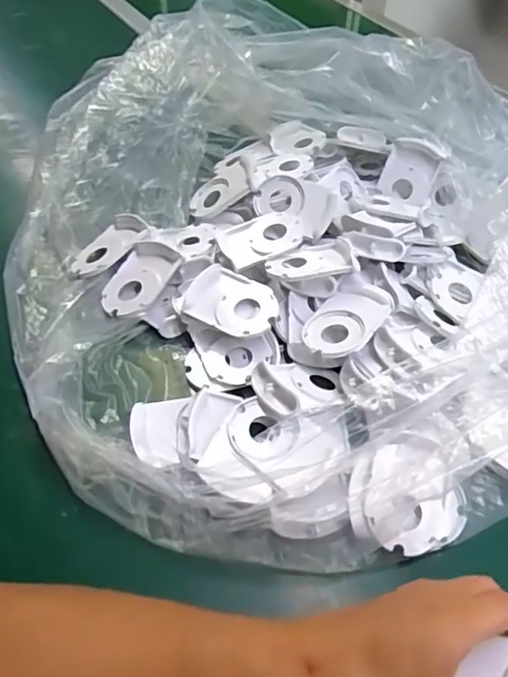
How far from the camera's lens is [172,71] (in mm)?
609

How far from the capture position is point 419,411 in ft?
1.32

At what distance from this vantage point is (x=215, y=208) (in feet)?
1.93

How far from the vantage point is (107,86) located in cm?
61.2

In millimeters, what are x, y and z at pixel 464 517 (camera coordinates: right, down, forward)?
(151, 124, 401)

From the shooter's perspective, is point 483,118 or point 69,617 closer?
point 69,617

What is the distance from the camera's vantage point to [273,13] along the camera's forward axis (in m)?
0.71

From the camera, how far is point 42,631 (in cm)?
30.9

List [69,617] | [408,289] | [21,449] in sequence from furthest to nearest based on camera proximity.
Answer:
[408,289] → [21,449] → [69,617]

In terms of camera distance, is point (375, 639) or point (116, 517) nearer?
point (375, 639)

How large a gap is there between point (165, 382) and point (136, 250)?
0.14 meters

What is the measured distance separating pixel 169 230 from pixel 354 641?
41.6 cm

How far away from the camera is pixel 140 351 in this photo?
509 millimetres

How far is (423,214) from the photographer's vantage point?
54.6cm

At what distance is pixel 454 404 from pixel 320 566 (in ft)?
0.47

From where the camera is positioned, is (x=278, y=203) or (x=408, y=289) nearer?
(x=408, y=289)

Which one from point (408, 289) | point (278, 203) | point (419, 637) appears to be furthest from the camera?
point (278, 203)

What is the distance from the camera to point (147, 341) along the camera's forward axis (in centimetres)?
51.6

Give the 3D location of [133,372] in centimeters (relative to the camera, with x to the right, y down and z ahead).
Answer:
(-10.0, 2.5, 48.9)

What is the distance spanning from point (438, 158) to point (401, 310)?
209 millimetres

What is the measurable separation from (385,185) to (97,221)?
0.32 meters

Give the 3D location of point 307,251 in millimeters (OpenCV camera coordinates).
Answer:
(53, -86, 521)

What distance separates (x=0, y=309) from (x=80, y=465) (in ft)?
0.59
